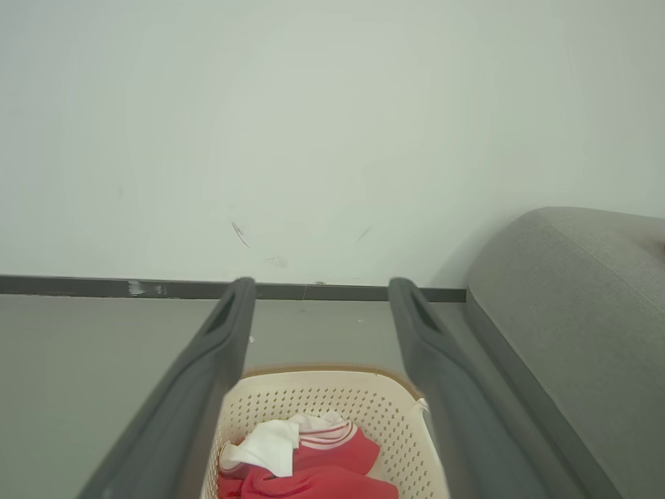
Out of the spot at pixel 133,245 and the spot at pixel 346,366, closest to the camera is the spot at pixel 346,366.
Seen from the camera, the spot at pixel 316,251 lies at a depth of 716 mm.
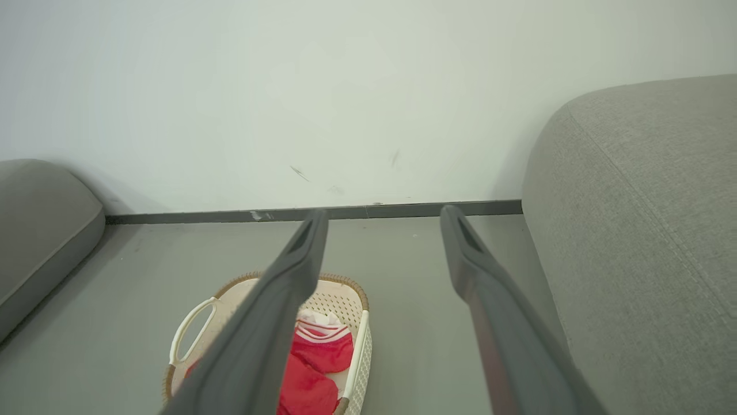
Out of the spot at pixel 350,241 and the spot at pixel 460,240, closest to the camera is the spot at pixel 460,240.
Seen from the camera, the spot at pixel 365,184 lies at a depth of 704 mm.
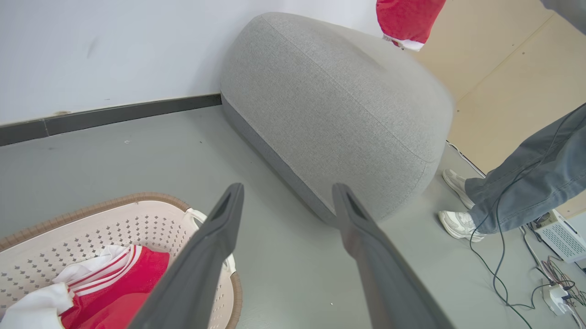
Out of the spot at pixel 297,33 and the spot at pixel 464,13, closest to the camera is the spot at pixel 297,33.
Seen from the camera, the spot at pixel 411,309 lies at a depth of 55 mm.
